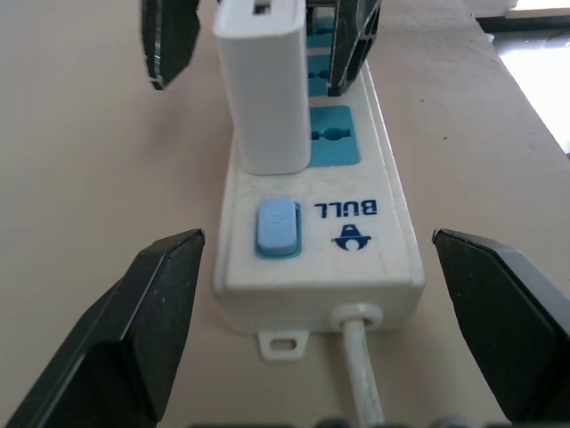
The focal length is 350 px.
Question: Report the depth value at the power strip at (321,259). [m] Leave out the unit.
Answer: 0.097

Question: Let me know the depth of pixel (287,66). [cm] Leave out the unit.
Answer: 9.3

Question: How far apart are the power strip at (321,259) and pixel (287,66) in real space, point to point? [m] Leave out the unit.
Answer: 0.053

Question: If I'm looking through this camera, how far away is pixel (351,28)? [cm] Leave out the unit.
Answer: 11.7

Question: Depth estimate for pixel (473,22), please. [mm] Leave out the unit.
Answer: 259

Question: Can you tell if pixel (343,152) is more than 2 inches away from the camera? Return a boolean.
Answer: true

